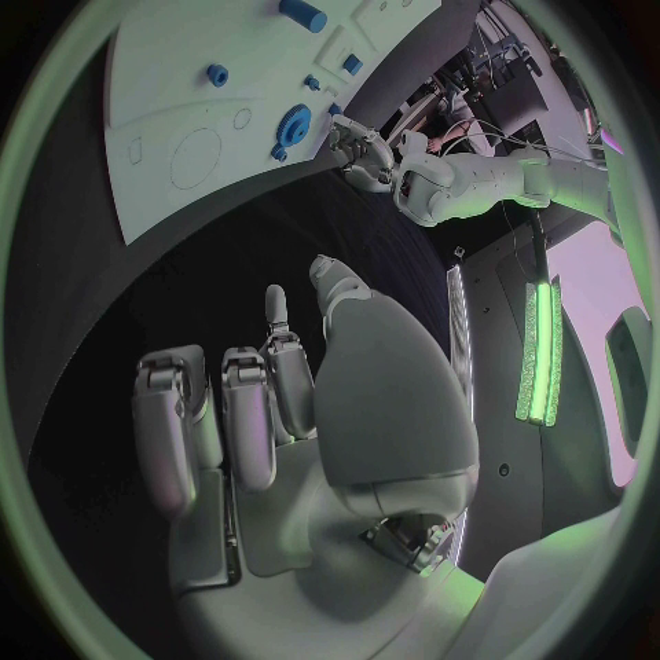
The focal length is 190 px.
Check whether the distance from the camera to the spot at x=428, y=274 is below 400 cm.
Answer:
yes
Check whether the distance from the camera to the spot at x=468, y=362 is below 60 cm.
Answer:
no
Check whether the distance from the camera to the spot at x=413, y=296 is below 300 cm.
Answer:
yes
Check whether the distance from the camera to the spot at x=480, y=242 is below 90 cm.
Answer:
no
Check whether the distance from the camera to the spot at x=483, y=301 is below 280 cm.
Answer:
yes
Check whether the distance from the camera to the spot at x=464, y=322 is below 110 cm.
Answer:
no
